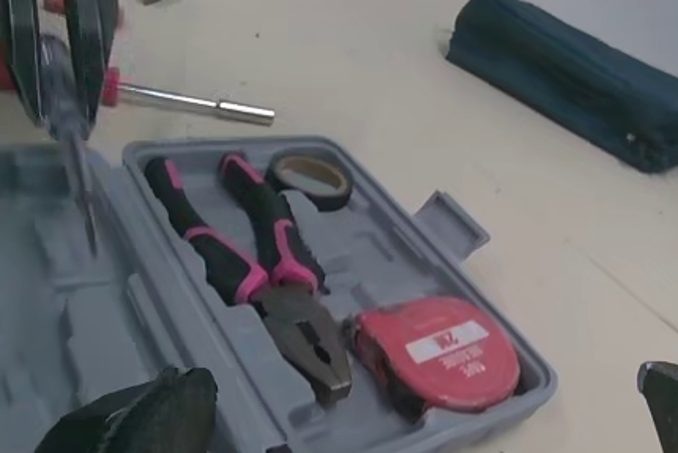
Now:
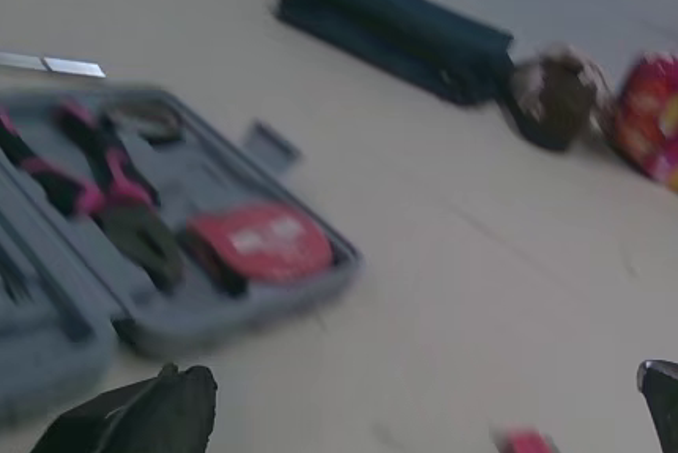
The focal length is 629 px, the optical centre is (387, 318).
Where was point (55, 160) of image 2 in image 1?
[219, 226]
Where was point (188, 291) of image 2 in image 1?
[352, 409]
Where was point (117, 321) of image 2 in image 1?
[272, 448]
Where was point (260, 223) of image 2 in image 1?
[438, 322]
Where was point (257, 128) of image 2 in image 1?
[437, 200]
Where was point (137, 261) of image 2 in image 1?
[299, 366]
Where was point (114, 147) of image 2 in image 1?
[281, 213]
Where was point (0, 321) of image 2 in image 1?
hidden
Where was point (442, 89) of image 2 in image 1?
[624, 150]
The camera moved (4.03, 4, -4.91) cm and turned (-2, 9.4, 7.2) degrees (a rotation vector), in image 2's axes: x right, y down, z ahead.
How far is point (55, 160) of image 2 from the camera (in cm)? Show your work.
In image 1: (219, 226)
Lens distortion: small
Without the rotation = (219, 226) rotated by (2, -9.4, -7.2) degrees = (89, 227)
Disparity in y = 227 - 160 = 67 px
Pixels from centre = 227 - 318 = -91 px
Depth = (focal length * move down - pixels from centre * move ahead) / disparity = (629 * 4 - (-91) * (-4.91)) / 67 = (2516 - 446.81) / 67 = 2069.19 / 67 = 30.9 cm
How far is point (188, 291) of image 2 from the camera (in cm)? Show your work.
In image 1: (352, 409)
Lens distortion: small
Without the rotation = (352, 409) rotated by (2, -9.4, -7.2) degrees = (258, 399)
Disparity in y = 399 - 291 = 108 px
Pixels from centre = 399 - 318 = 81 px
Depth = (focal length * move down - pixels from centre * move ahead) / disparity = (629 * 4 - 81 * (-4.91)) / 108 = (2516 - (-397.71)) / 108 = 2913.71 / 108 = 27.0 cm
